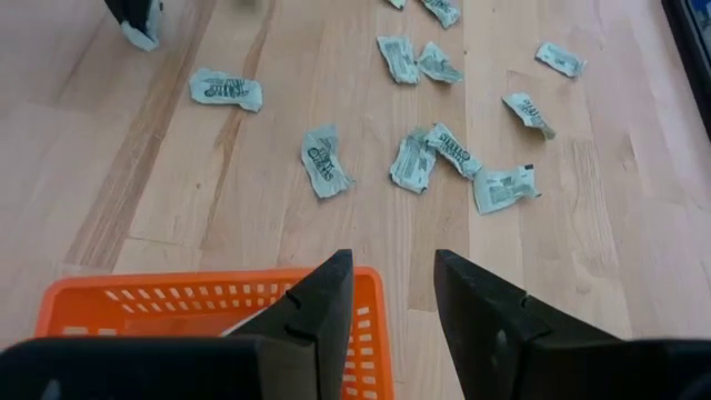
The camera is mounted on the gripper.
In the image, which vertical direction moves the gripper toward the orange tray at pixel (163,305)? down
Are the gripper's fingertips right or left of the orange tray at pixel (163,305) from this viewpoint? right
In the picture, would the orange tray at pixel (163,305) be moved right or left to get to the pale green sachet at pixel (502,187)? right
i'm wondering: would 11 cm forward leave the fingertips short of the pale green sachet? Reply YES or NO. YES
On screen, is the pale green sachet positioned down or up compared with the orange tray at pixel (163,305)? up
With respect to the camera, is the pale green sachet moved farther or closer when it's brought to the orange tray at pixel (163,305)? closer
